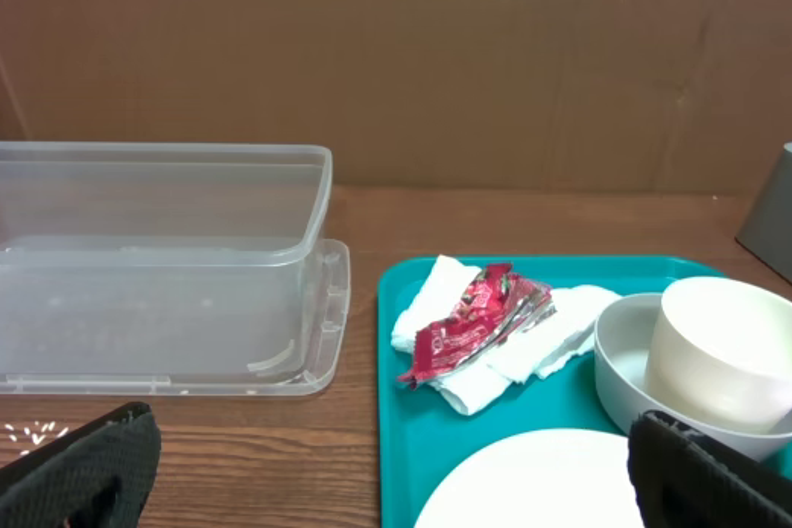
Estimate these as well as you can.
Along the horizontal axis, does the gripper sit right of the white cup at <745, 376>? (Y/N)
N
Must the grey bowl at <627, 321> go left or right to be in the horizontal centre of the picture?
left
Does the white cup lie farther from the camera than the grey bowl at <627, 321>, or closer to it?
closer
